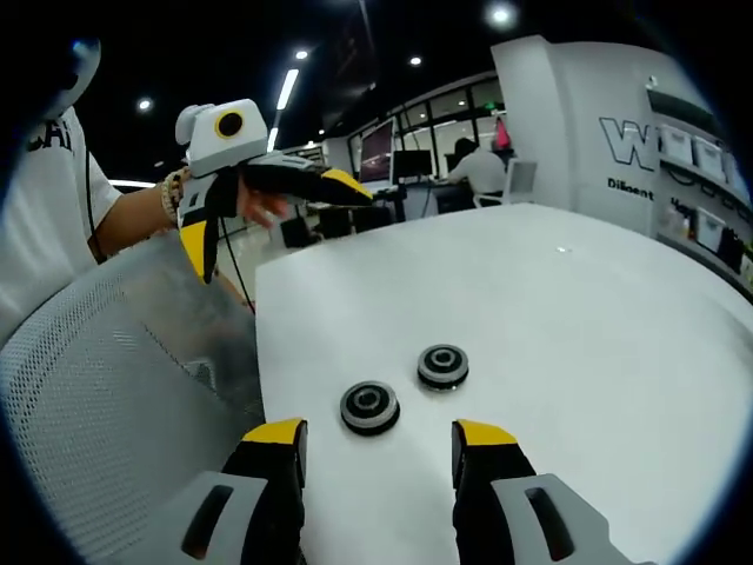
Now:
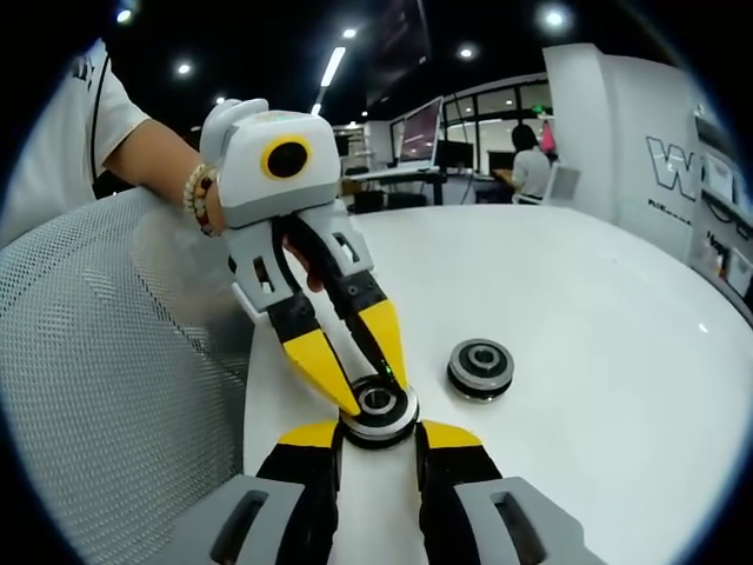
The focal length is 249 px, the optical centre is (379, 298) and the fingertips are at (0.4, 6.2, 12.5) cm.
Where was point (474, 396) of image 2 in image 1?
[440, 387]
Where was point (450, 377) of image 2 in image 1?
[419, 376]
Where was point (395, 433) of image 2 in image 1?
[384, 422]
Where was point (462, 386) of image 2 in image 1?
[430, 381]
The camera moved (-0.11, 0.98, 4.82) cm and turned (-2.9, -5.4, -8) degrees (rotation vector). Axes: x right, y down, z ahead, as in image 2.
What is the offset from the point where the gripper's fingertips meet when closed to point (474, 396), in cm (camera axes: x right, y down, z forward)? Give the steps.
In image 1: (440, 387)
Lens distortion: too large to triangulate
Depth by eye ≈ 13.1 cm
Right of the camera ≈ 5.6 cm
Down from the camera ≈ 5.8 cm
Offset = (right, down, depth) - fingertips = (5.6, 5.8, 13.1) - (0.4, 6.2, 12.5) = (5.2, -0.4, 0.6) cm
Would the fingertips close on that exact spot? no
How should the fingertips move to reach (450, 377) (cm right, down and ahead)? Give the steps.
In image 1: (419, 376)
Lens distortion: too large to triangulate
Depth by eye ≈ 14.4 cm
Right of the camera ≈ 4.3 cm
Down from the camera ≈ 4.9 cm
Offset = (right, down, depth) - fingertips = (4.3, 4.9, 14.4) - (0.4, 6.2, 12.5) = (3.9, -1.3, 1.9) cm
Would the fingertips close on that exact spot? no
